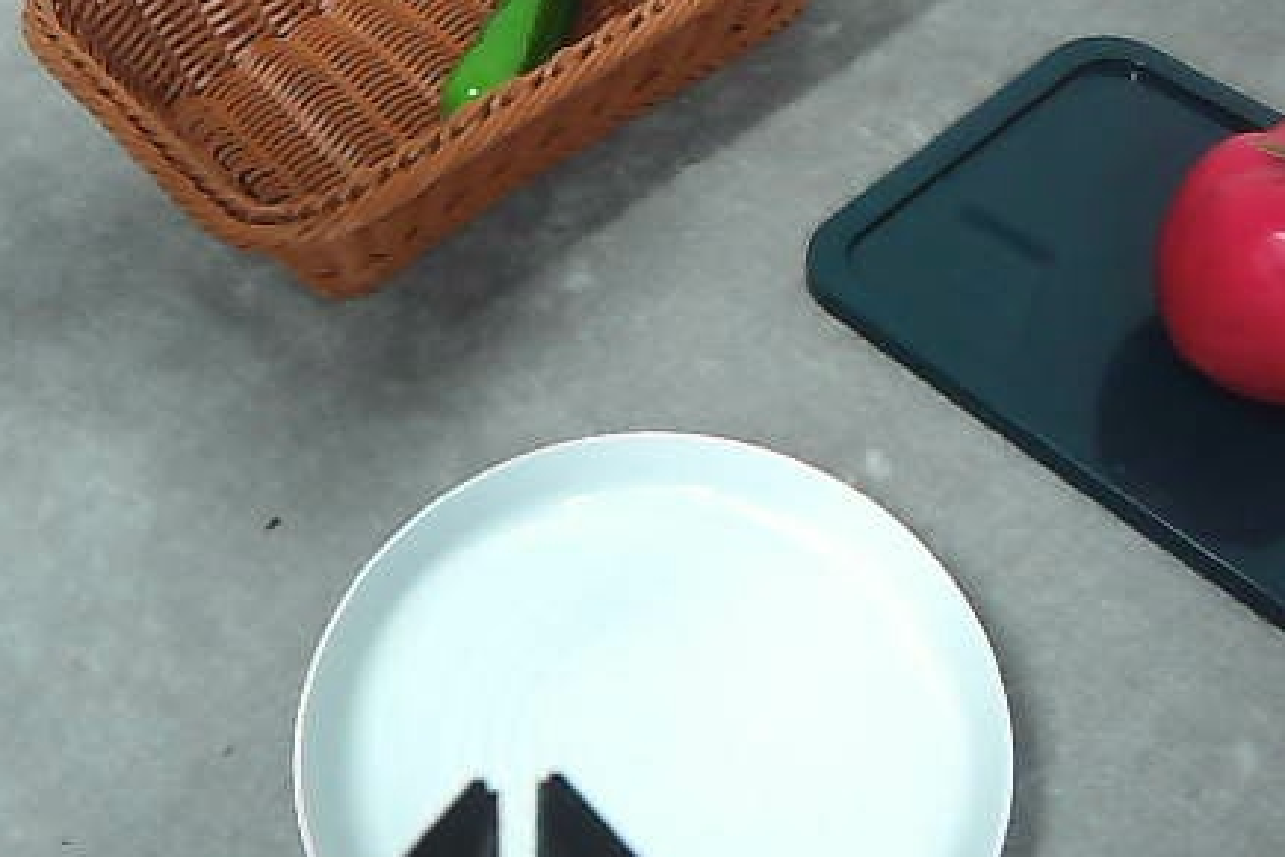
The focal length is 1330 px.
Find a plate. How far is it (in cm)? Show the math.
Location: (686, 625)
Opposite edges: (298, 785), (1006, 711)
Size in the image = sqrt((1006 - 298)^2 + (785 - 711)^2) = 712 px
True size: about 18.5 cm
Depth = focal length * true size / size in the image = 1330 * 18.5 / 712 = 34.6 cm
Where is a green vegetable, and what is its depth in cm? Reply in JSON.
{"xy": [530, 25], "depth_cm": 47.5}
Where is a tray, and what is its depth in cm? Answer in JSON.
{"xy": [996, 261], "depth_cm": 43.8}
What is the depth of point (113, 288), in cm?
49.3
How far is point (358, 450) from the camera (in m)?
0.436
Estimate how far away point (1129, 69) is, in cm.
47.7
